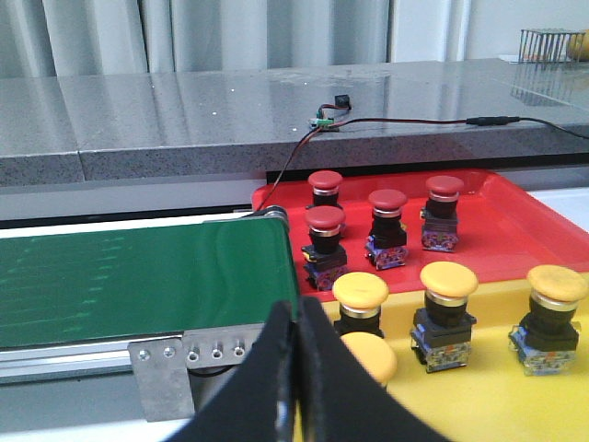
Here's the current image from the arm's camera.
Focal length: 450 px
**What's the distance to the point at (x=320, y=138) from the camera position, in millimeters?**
564 millimeters

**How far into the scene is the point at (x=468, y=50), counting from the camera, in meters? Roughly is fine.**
1.19 meters

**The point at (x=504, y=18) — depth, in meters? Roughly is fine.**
1.16 meters

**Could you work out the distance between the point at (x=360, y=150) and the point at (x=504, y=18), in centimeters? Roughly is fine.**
85 centimeters

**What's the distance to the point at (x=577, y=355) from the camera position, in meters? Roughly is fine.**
0.35 meters

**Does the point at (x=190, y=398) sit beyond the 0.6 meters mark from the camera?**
No

